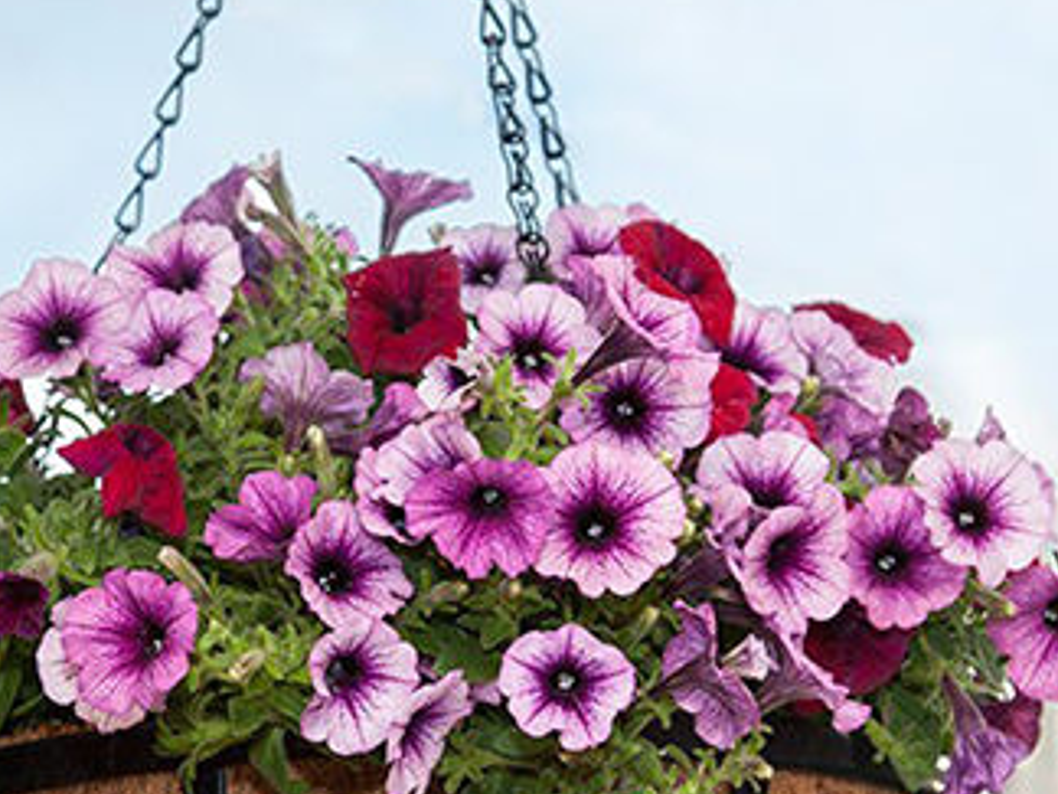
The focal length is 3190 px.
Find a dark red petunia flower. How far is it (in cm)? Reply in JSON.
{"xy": [406, 312], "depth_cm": 108.8}
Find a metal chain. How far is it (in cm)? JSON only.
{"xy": [504, 96], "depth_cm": 119.9}
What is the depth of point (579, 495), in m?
1.01
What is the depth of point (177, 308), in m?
1.08
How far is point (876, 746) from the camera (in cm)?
109.9
